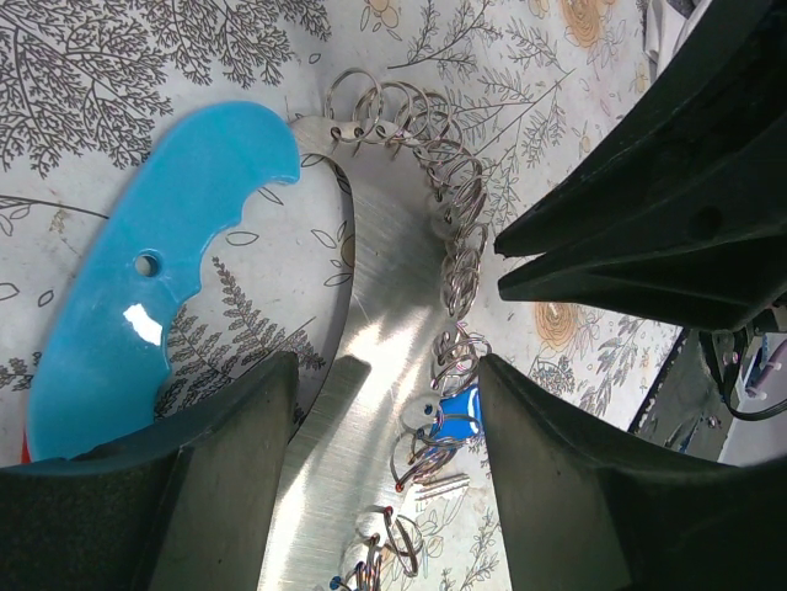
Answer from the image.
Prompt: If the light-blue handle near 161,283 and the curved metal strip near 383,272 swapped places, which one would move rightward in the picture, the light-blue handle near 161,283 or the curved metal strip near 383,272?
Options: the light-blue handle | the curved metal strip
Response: the light-blue handle

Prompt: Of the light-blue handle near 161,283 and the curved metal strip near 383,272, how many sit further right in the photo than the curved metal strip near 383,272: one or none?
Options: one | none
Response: none

